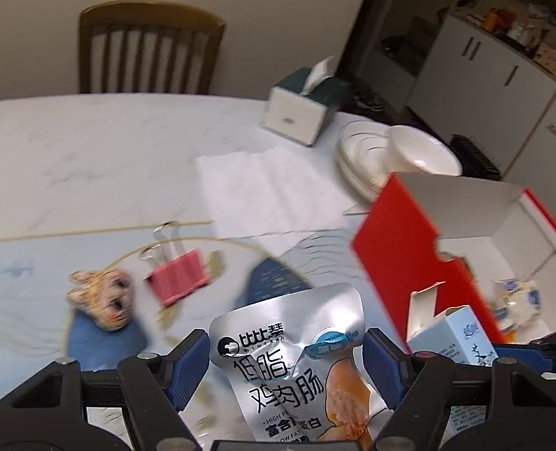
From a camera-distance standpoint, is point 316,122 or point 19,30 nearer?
point 316,122

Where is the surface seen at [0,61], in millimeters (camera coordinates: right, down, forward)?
(-896, -545, 877)

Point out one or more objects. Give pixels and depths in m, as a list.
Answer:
- small doll-head charm (105, 297): 0.273 m
- silver chicken-sausage pouch (291, 364): 0.146 m
- red cardboard box (406, 249): 0.349 m
- pink binder clip (183, 277): 0.323 m

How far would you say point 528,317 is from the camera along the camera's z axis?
1.197 feet

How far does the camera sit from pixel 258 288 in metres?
0.358

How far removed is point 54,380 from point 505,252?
600 millimetres

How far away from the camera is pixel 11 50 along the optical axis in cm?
87.1

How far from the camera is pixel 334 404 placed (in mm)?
143

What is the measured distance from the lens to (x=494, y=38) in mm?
1837

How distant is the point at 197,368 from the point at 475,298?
0.776 feet

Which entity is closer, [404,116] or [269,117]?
[269,117]

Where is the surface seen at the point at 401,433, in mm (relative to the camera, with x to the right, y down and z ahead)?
(24, 40, 61)

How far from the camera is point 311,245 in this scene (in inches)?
16.52

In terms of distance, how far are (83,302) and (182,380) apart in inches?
7.92

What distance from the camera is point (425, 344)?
0.188m

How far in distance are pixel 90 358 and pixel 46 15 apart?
1.111 m

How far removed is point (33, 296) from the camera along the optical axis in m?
0.280

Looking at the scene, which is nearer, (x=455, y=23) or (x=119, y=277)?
(x=119, y=277)
